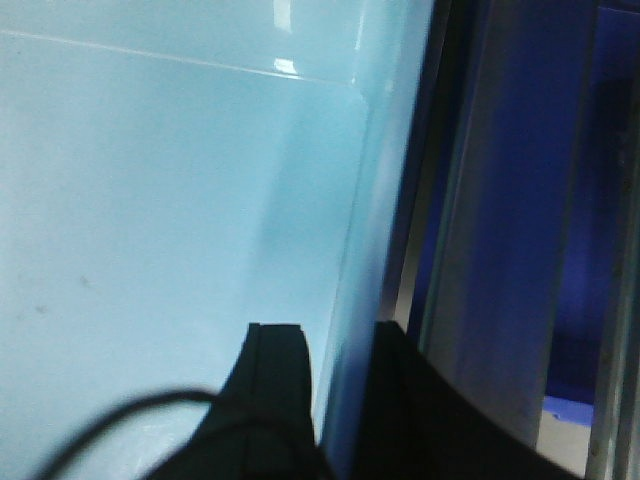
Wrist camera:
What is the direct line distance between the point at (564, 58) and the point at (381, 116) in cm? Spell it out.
Thirteen centimetres
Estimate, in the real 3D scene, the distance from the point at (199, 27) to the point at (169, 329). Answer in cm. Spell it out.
Eleven centimetres
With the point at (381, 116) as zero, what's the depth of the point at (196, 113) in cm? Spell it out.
Eight centimetres
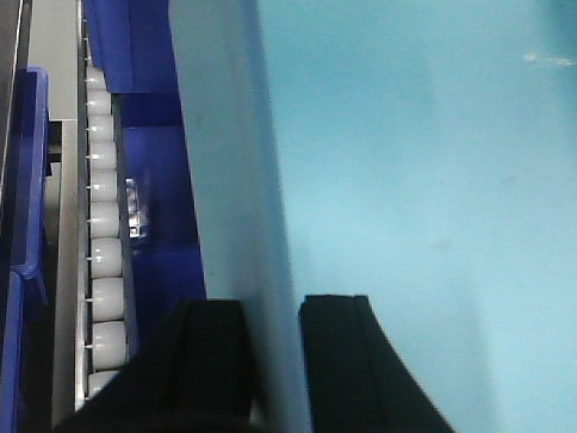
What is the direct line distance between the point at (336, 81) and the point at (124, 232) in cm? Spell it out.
Thirty-three centimetres
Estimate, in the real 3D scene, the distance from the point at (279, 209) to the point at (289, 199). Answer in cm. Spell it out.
Twelve centimetres
